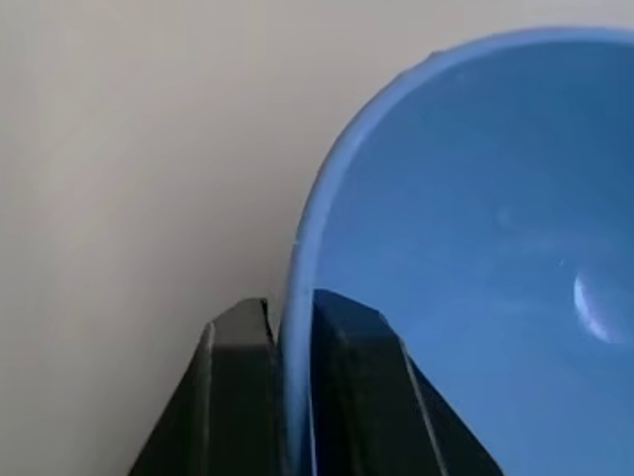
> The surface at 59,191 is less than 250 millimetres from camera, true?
Yes.
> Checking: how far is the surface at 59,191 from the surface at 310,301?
92 millimetres.
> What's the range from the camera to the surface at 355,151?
88 millimetres.
